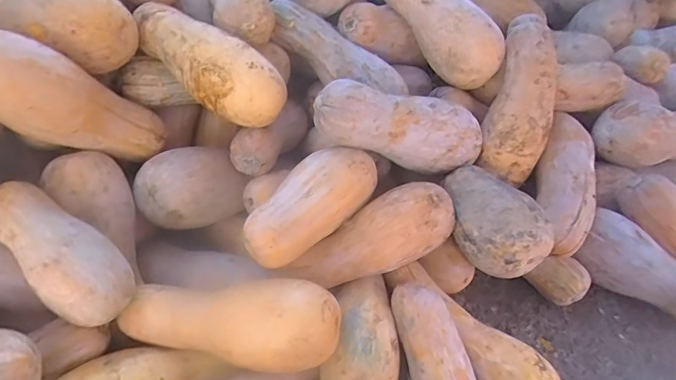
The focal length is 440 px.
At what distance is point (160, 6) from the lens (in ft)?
2.820

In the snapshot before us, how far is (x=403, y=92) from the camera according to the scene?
3.266 feet

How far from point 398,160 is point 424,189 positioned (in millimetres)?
100

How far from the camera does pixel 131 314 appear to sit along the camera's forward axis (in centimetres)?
73.5

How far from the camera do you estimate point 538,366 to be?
0.753 metres

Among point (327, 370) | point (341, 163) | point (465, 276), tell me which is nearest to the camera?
point (327, 370)

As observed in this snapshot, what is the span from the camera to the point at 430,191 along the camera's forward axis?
0.850 metres

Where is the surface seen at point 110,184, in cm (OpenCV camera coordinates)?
(-41.3, -1.0, 79.9)

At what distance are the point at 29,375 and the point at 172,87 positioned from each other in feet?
1.837

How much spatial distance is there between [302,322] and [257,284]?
9.7cm

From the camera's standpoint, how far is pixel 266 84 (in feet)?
2.680

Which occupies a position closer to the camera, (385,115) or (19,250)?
(19,250)

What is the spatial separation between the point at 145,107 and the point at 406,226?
0.571 m

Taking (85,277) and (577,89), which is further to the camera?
(577,89)

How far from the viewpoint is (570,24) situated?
1598 millimetres

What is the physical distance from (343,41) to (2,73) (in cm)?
64.7

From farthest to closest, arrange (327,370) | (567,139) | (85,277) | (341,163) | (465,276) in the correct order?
(567,139)
(465,276)
(341,163)
(327,370)
(85,277)

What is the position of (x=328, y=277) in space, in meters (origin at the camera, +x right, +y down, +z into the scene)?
(-0.017, 0.162, 0.814)

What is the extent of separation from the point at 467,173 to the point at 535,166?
200mm

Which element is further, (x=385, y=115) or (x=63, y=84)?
(x=385, y=115)

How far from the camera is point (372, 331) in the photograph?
2.473ft

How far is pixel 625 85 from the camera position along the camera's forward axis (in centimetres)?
109.5

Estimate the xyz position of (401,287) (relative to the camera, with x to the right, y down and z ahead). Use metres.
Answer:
(0.116, 0.179, 0.810)
